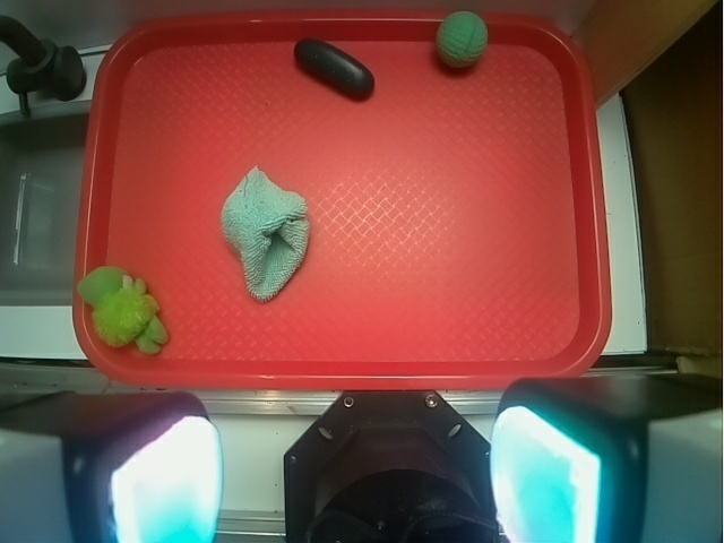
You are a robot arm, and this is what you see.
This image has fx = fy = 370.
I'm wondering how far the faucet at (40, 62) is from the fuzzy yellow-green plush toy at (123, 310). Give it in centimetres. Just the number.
22.7

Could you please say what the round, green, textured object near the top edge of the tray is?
It looks like a small green ball.

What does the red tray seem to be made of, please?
It seems to be made of plastic.

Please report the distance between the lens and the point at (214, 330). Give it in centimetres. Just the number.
28.9

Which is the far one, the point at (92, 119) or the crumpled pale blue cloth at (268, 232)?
point at (92, 119)

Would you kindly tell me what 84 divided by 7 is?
It is 12.

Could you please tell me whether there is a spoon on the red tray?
No, there is no spoon on the red tray.

